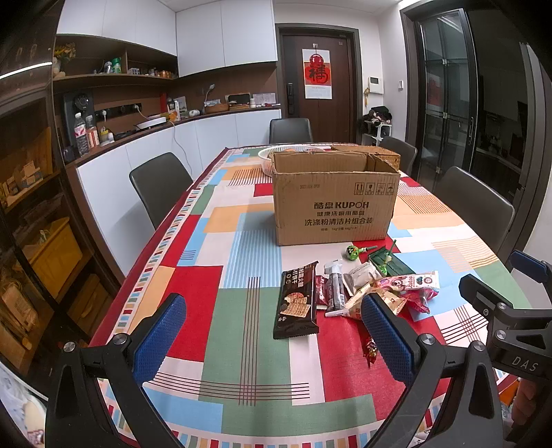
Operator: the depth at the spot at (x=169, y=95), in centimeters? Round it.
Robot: 188 cm
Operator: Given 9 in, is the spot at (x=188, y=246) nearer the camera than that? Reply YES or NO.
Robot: NO
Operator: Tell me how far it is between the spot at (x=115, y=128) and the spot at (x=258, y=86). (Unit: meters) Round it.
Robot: 1.53 m
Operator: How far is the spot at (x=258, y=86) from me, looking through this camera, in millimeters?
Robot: 1911 mm
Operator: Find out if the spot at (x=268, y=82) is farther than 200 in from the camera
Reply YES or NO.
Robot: NO
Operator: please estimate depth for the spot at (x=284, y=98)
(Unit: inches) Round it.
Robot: 80 in
